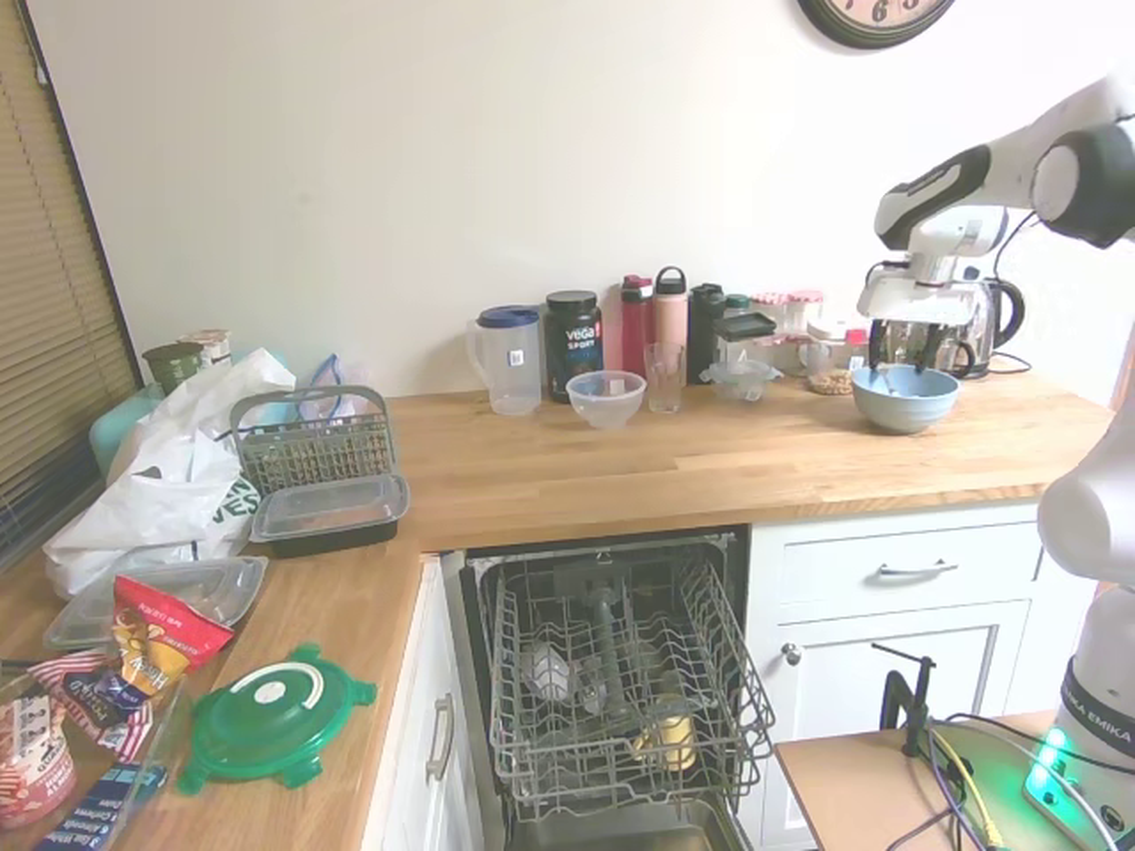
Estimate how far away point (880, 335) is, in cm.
119.9
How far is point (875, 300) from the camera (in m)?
1.16
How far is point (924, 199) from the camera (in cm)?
94.1
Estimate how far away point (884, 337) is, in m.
1.20
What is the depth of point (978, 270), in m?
1.14
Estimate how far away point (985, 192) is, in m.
0.85
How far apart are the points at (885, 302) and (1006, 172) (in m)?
0.35
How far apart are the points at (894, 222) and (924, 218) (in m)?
0.05
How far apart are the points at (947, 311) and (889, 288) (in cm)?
11.8
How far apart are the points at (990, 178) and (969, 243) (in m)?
0.19
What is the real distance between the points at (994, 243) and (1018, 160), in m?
0.23
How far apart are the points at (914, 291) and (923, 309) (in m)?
0.04
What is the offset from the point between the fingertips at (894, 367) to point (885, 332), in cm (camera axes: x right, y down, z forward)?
-3.7, -5.7, -4.6
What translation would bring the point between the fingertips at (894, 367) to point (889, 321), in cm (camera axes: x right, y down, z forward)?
-3.5, -7.4, -5.5
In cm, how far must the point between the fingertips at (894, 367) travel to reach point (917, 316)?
10.3
